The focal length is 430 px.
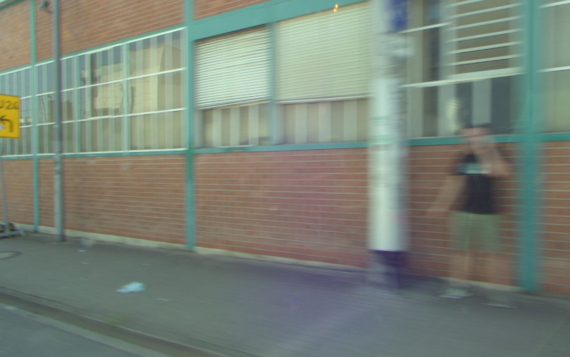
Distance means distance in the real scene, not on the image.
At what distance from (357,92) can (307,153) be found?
102cm

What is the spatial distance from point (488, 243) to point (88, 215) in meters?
7.63

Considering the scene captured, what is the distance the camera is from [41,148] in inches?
395

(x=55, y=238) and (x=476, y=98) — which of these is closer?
(x=476, y=98)

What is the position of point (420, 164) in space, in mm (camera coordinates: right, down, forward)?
(1589, -159, 4973)

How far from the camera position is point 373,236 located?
5.07 meters

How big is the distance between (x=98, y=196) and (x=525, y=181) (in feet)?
24.8

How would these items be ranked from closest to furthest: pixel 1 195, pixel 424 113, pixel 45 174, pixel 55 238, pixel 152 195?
pixel 424 113, pixel 152 195, pixel 55 238, pixel 45 174, pixel 1 195

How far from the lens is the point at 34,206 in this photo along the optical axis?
401 inches

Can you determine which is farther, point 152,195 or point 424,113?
point 152,195

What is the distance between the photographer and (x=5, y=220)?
11009 millimetres

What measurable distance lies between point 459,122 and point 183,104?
477cm

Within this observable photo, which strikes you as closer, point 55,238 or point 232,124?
point 232,124

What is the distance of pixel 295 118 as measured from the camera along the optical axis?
6.32 metres

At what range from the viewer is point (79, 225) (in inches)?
358

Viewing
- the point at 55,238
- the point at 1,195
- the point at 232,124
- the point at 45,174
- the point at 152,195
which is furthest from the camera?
the point at 1,195

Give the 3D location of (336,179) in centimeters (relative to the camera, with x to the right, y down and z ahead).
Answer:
(68, 1, 563)

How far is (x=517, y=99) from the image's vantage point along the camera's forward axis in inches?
197

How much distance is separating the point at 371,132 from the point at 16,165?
8933 millimetres

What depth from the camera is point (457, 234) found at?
4326 millimetres

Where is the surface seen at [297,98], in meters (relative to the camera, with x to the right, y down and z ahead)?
(0.18, -1.08, 6.02)

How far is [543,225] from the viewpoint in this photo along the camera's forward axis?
14.0 ft

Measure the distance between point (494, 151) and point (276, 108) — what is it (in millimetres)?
3145
